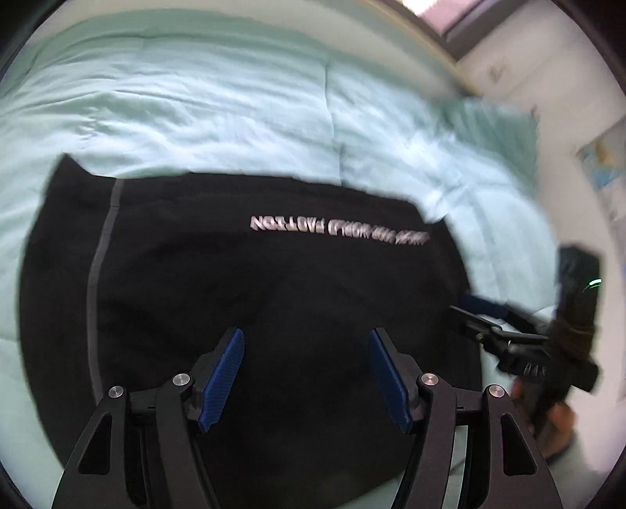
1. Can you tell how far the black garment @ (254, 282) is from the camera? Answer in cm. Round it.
roughly 16 cm
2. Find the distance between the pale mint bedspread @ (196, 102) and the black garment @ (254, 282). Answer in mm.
roughly 260 mm
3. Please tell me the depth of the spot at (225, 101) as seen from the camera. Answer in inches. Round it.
roughly 10 in
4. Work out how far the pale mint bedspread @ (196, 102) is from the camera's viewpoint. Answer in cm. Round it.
roughly 24 cm
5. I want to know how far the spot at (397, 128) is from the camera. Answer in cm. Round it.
roughly 44 cm
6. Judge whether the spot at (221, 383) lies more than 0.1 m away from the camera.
no
